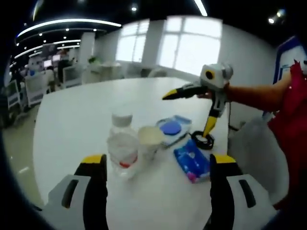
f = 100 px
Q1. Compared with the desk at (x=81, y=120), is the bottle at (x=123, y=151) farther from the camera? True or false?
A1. False.

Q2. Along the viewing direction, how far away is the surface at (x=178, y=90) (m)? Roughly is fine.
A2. Somewhere near 0.28 meters.

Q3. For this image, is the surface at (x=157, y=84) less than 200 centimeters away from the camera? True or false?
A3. True.

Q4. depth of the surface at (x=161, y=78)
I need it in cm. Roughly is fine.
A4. The depth is 165 centimeters.

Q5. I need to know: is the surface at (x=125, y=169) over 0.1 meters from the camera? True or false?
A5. True.

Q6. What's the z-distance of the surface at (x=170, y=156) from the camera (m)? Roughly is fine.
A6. About 0.30 meters from the camera.

